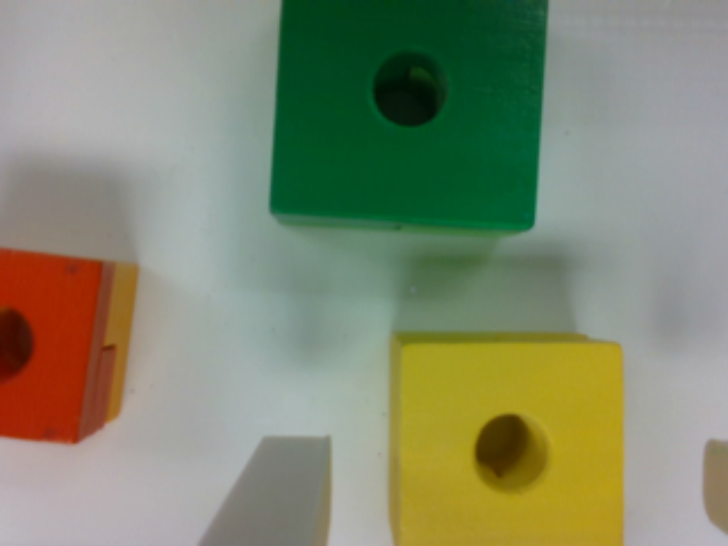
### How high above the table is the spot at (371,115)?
It's 1.2 inches up.

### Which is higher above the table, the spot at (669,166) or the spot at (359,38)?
The spot at (359,38) is higher.

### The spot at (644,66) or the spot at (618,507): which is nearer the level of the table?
The spot at (644,66) is lower.

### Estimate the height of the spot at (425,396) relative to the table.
Its height is 1.2 inches.

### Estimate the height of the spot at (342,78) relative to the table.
Its height is 1.2 inches.

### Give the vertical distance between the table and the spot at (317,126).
Its height is 1.2 inches.

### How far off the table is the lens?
It's 7.1 inches up.

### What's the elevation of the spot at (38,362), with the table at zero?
Its height is 1.1 inches.

